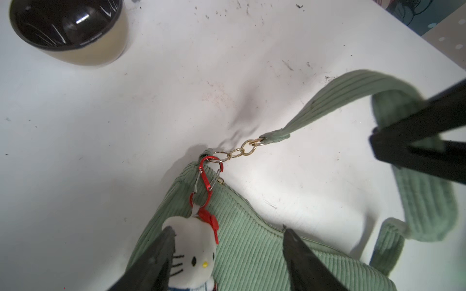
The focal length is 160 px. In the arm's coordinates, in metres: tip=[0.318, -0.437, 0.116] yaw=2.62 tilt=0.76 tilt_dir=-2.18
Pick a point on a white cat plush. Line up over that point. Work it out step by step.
White cat plush: at (194, 246)
Where the gripper would land: (224, 216)
Offset right in the image ≈ -0.026 m
Offset up in the image ≈ -0.017 m
Image right, in the arm's axes = (cos(yaw), sin(yaw)) = (cos(2.62), sin(2.62)) = (-0.867, 0.498)
Image up, in the arm's axes = (-sin(yaw), cos(yaw)) = (-0.498, -0.867)
Move = offset right × image right + offset up × image up = -0.026 × (-0.867, 0.498) + (-0.017) × (-0.498, -0.867) = (0.031, 0.002) m
Goal = tip + move = (0.318, -0.437) + (0.031, 0.002) = (0.349, -0.435) m
Length of the move = √(0.031² + 0.002²) = 0.031 m
Already lined up (within 0.02 m)? 0.031 ≥ 0.02, so no
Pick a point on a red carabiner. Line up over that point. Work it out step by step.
Red carabiner: at (205, 177)
Where the gripper would land: (224, 216)
Offset right in the image ≈ -0.021 m
Offset up in the image ≈ 0.036 m
Image right, in the arm's axes = (cos(yaw), sin(yaw)) = (cos(2.62), sin(2.62)) = (-0.867, 0.498)
Image up, in the arm's axes = (-sin(yaw), cos(yaw)) = (-0.498, -0.867)
Move = offset right × image right + offset up × image up = -0.021 × (-0.867, 0.498) + 0.036 × (-0.498, -0.867) = (0.000, -0.042) m
Goal = tip + move = (0.318, -0.437) + (0.000, -0.042) = (0.318, -0.479) m
Length of the move = √(0.000² + (-0.042)²) = 0.042 m
Already lined up (within 0.02 m)? 0.042 ≥ 0.02, so no
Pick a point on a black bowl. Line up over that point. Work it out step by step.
Black bowl: at (68, 27)
Where the gripper would land: (224, 216)
Offset right in the image ≈ -0.198 m
Offset up in the image ≈ 0.210 m
Image right, in the arm's axes = (cos(yaw), sin(yaw)) = (cos(2.62), sin(2.62)) = (-0.867, 0.498)
Image up, in the arm's axes = (-sin(yaw), cos(yaw)) = (-0.498, -0.867)
Move = offset right × image right + offset up × image up = -0.198 × (-0.867, 0.498) + 0.210 × (-0.498, -0.867) = (0.067, -0.281) m
Goal = tip + move = (0.318, -0.437) + (0.067, -0.281) = (0.385, -0.718) m
Length of the move = √(0.067² + (-0.281)²) = 0.289 m
Already lined up (within 0.02 m)? 0.289 ≥ 0.02, so no
